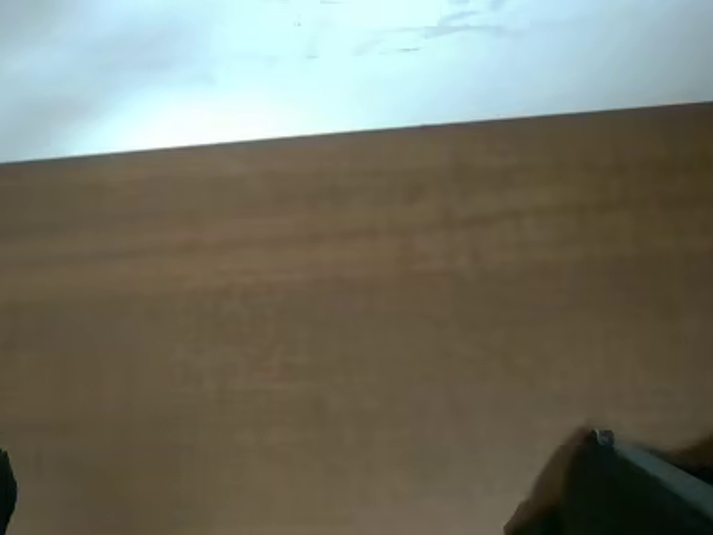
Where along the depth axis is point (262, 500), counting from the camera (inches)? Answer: About 18.9 in from the camera.
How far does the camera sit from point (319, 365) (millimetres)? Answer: Estimated at 518 mm.
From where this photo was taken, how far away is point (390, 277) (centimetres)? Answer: Depth: 54.7 cm.
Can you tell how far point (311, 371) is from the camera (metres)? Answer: Depth: 0.516 m.
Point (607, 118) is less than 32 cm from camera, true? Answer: no
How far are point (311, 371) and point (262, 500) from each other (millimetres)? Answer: 108 mm
